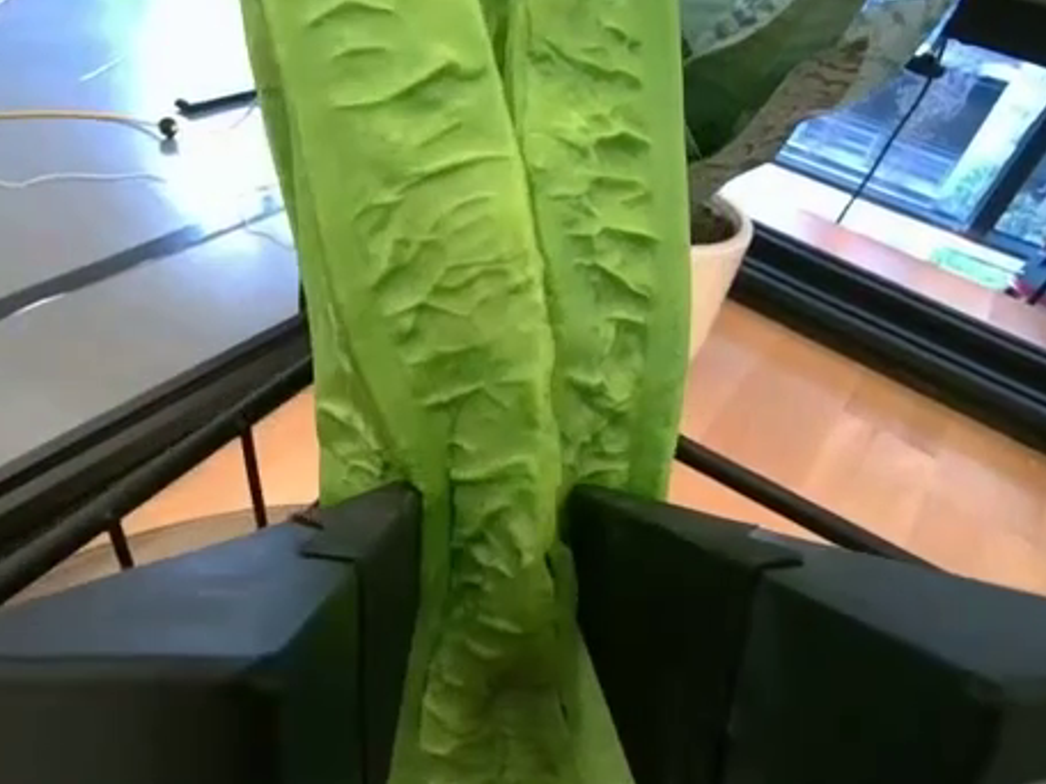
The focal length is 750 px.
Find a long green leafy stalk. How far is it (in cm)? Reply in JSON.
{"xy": [469, 95], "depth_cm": 9.1}
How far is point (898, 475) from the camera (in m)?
0.333
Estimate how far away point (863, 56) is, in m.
0.246
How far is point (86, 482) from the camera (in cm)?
24.7
